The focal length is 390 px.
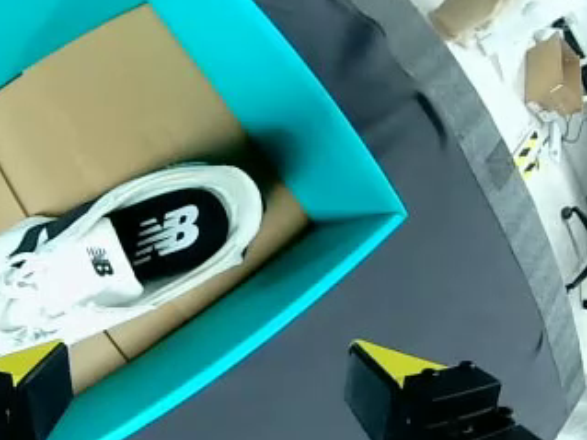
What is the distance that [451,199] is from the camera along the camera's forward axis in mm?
439

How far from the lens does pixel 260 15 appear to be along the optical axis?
0.733ft

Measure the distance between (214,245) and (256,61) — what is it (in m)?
0.140

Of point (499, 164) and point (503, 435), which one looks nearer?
point (503, 435)

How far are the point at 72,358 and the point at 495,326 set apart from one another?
501 mm

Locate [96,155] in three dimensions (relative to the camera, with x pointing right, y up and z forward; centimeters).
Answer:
(-17.0, 5.7, 30.3)

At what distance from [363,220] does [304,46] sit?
8.47 inches

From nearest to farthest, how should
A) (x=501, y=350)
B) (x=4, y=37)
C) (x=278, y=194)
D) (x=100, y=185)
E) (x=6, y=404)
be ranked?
(x=6, y=404), (x=4, y=37), (x=100, y=185), (x=278, y=194), (x=501, y=350)

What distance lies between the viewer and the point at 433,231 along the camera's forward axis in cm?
42.6

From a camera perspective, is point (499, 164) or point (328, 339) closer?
point (328, 339)

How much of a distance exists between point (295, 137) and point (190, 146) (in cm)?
10.3

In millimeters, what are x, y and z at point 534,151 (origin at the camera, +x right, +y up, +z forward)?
(1238, 317, 1659)

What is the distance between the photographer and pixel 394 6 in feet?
1.450

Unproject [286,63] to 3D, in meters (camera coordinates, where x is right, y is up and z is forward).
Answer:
(-0.002, 0.100, 0.235)

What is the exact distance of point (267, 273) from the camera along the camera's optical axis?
317mm

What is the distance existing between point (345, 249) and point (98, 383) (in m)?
0.235

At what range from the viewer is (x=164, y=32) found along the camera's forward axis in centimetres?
32.9

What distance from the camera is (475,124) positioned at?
47.1cm

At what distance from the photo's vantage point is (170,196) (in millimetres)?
277

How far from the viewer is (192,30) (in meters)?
0.298

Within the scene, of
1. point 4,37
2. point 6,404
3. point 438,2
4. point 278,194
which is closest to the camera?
point 6,404

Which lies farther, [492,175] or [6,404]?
[492,175]

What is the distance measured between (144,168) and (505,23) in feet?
5.952
